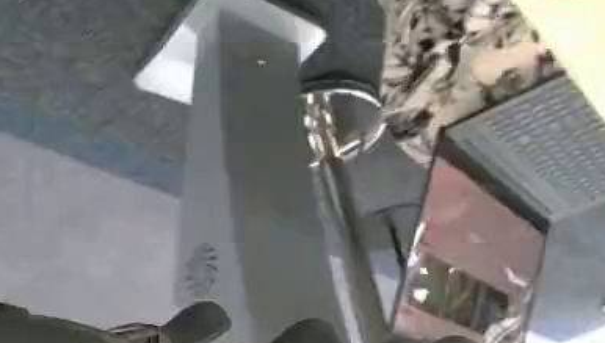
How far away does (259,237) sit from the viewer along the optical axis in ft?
3.352

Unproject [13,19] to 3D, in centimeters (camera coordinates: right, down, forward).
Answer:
(-49.9, -26.2, 116.2)

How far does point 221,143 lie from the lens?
1079 mm

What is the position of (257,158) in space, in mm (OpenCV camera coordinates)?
(-73, -20, 1103)

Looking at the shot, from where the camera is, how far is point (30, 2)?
1143 millimetres

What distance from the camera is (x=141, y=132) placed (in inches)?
58.03

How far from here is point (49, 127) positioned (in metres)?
1.401

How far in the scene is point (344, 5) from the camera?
1.275 m

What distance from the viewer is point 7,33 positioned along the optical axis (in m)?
1.185

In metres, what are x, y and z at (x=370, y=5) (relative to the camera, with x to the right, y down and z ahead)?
(0.127, -0.310, 1.287)

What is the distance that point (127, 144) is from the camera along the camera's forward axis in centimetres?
150.4

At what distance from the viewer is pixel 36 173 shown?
145.3 centimetres
